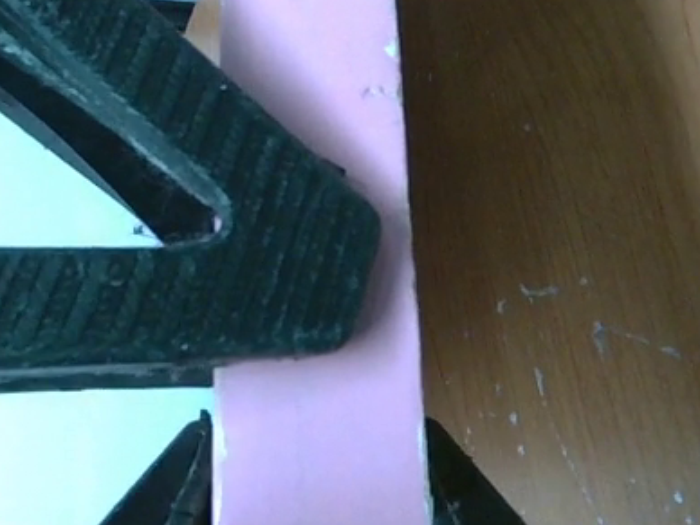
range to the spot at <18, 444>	61.7 cm
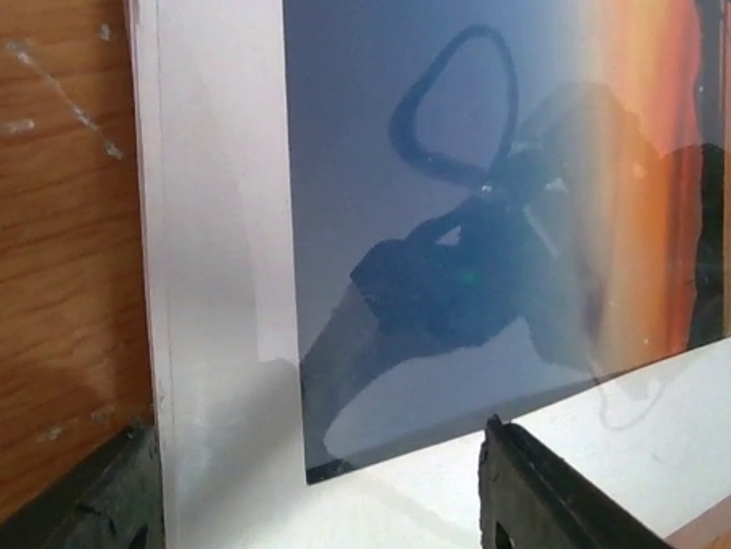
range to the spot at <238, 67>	10.2 cm
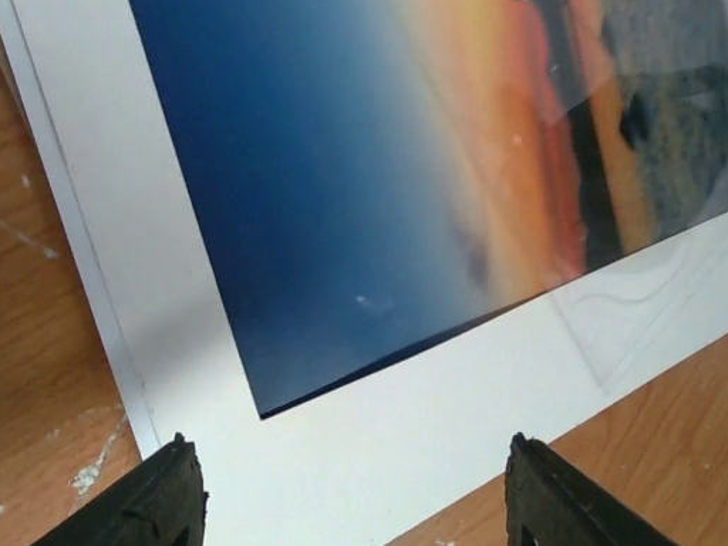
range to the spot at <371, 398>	16.8 cm
